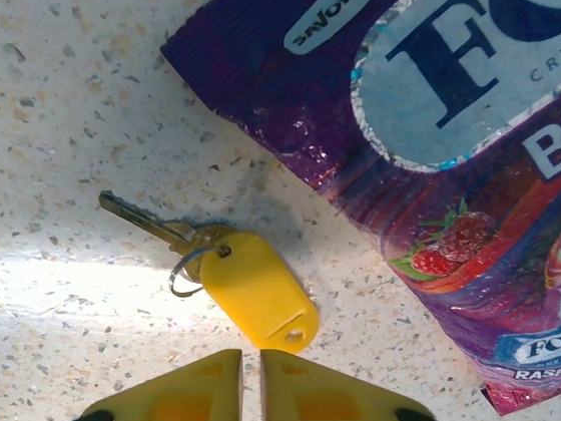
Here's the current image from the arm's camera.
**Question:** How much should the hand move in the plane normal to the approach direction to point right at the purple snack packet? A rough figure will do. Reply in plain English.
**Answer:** 4 cm right and 5 cm up, roughly.

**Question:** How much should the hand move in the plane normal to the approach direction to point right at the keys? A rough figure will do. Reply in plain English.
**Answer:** 0 cm left and 1 cm up, roughly.

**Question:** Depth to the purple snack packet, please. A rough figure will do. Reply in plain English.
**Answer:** It's about 8 cm away.

